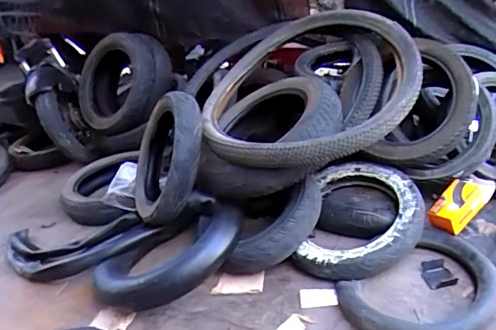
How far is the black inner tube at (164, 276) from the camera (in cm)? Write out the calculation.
Edge pixels: (96, 298), (242, 220)
Actual span ~ 40.0 cm
Span in pixels = sqrt((242 - 96)**2 + (298 - 220)**2) = 166 px
Focal length ~ 460 px
Distance from the camera = focal length * actual span / span in pixels = 460 * 40.0 / 166 = 110.8 cm
